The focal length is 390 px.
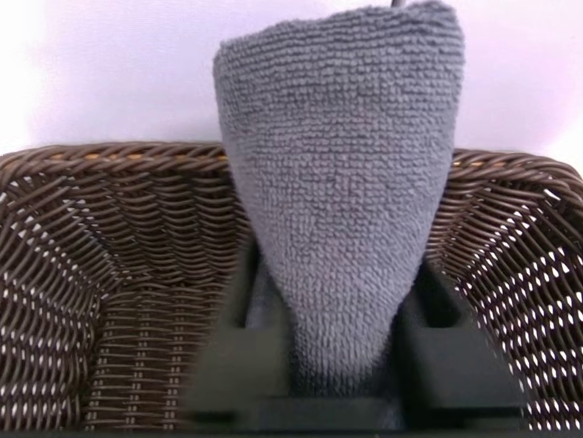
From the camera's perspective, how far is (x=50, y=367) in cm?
19.7

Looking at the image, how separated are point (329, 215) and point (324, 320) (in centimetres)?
2.3

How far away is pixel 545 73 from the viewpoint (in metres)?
0.166

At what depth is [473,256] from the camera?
0.782ft

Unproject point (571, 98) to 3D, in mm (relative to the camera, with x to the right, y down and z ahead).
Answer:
(129, -56, 178)

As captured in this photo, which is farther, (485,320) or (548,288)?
(485,320)

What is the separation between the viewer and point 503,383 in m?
0.066

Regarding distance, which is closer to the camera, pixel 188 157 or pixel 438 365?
pixel 438 365

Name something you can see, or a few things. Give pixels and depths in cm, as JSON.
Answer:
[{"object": "dark brown basket", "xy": [28, 244], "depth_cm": 18.7}, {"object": "rolled dark grey cloth", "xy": [340, 152], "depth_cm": 7.0}]

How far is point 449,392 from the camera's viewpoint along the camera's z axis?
0.065m

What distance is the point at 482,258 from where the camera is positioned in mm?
235

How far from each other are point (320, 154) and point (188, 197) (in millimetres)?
141

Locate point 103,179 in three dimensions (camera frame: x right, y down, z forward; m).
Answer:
(-0.091, -0.019, 0.190)

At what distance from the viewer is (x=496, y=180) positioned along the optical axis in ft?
0.636

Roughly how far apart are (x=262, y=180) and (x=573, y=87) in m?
0.170

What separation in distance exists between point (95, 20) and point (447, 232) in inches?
8.01

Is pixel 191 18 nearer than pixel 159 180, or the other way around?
pixel 191 18

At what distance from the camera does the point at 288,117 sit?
0.231ft
